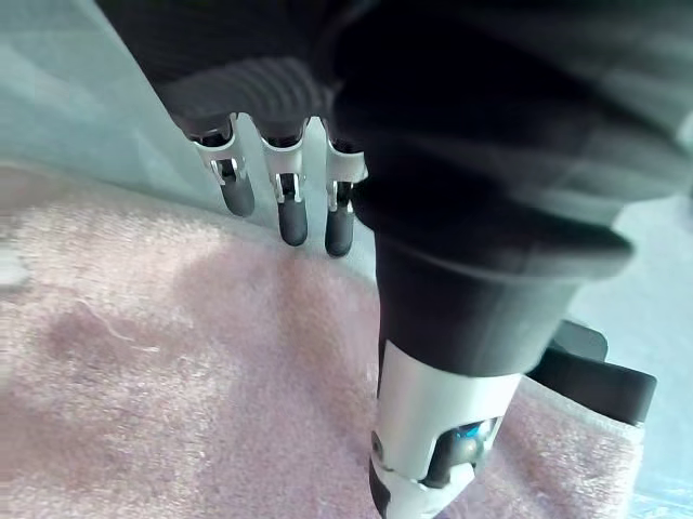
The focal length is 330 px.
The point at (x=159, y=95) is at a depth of 7.8 cm.
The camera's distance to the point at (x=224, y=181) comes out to 14.3 cm.
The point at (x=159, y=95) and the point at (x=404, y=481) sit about 11.5 cm from each other.
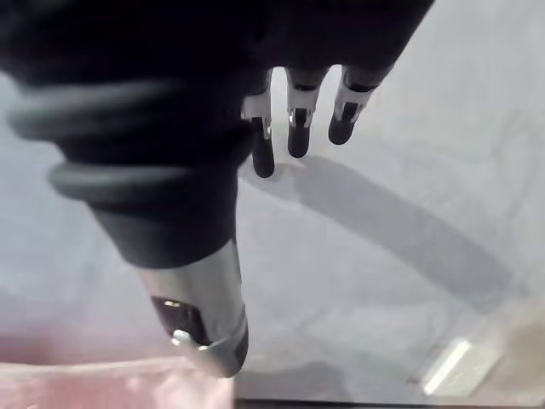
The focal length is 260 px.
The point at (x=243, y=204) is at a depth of 14.8 cm.
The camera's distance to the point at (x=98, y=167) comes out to 4.6 cm.
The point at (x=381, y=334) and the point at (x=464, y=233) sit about 10.9 cm from each other.
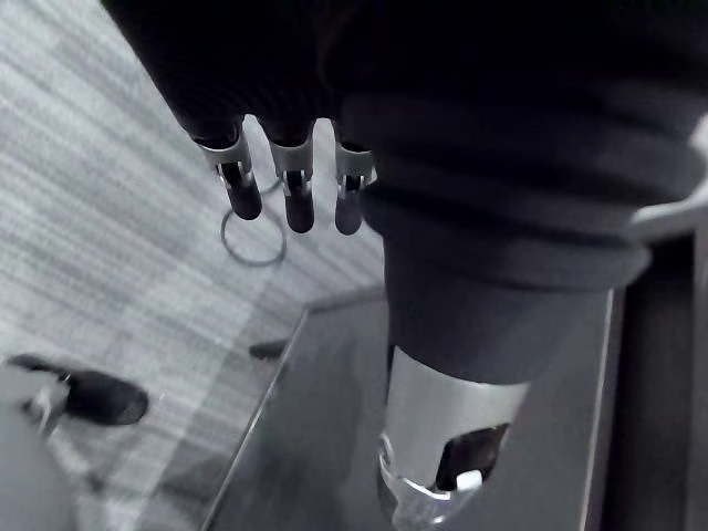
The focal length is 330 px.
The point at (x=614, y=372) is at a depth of 14.4 cm.
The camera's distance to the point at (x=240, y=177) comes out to 15.4 cm.
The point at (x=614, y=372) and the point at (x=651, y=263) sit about 5.6 cm from each other.
